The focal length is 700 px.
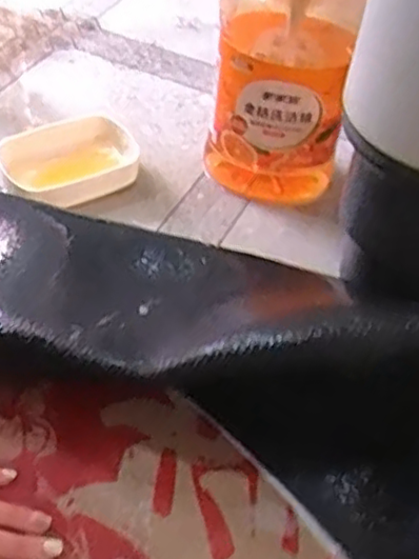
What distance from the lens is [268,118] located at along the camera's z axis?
0.602m

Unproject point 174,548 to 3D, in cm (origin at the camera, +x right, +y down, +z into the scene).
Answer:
(-2.1, 16.2, 42.6)

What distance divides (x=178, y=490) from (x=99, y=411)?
0.078 meters

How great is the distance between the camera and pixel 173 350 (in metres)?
0.495

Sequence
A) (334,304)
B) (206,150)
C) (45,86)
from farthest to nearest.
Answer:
(45,86) → (206,150) → (334,304)

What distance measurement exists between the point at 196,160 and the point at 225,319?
0.254m

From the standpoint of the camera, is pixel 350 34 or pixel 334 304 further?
pixel 350 34

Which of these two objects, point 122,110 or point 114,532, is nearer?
point 114,532

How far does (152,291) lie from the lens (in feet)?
1.643

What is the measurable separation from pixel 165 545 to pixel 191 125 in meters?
0.440

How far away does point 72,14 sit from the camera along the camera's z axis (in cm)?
88.0

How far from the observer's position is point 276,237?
635 mm

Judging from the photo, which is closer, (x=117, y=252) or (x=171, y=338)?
(x=171, y=338)

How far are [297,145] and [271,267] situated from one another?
139mm

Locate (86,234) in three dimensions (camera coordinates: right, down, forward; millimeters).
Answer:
(-102, -38, 579)

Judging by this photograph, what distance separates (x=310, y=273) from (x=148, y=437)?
16.2 cm

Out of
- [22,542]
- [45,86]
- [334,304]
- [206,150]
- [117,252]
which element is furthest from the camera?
[45,86]

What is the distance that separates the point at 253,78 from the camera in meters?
0.594

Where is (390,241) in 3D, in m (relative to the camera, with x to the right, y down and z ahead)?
(0.118, -0.025, 0.471)

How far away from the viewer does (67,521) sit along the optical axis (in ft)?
1.409

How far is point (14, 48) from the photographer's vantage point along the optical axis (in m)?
0.813

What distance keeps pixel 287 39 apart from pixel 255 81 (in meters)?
0.051

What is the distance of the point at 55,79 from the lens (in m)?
0.776
